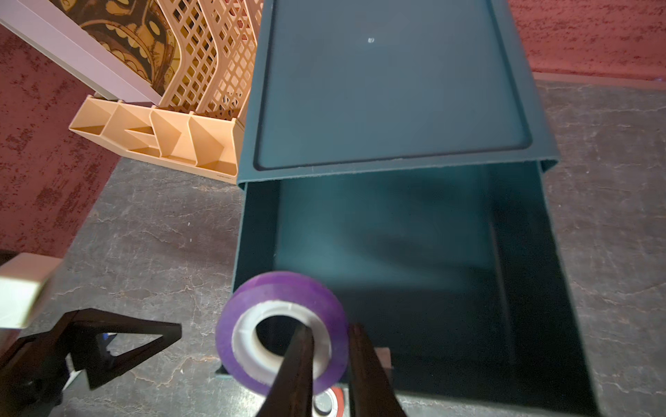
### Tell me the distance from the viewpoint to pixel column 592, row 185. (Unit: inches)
Approximately 12.4 inches

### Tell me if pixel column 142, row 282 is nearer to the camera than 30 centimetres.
No

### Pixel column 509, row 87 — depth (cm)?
Approximately 13.9 centimetres

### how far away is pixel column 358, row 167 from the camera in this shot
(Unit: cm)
Approximately 13.8 centimetres

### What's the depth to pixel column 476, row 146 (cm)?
Approximately 13.2 centimetres

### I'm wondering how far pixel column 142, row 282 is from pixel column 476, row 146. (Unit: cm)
Approximately 50.5 centimetres

